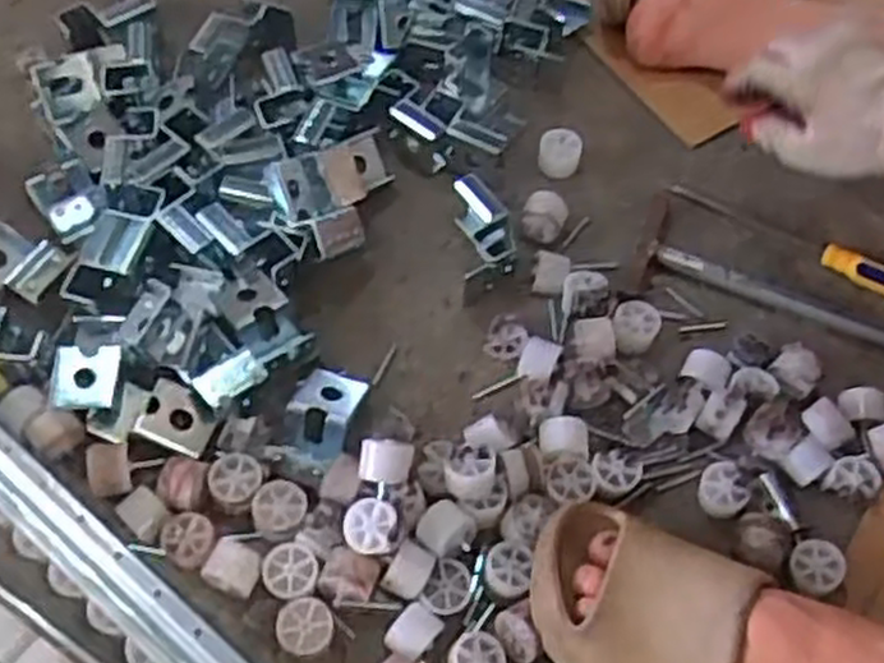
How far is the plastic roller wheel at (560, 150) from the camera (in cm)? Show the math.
Edge pixels: (560, 127), (560, 179)
True size ≈ 4.5 cm
Apparent size = 179 - 127 = 52 px
Focal length ≈ 970 px
Depth = focal length · true size / apparent size = 970 · 4.5 / 52 = 83.9 cm
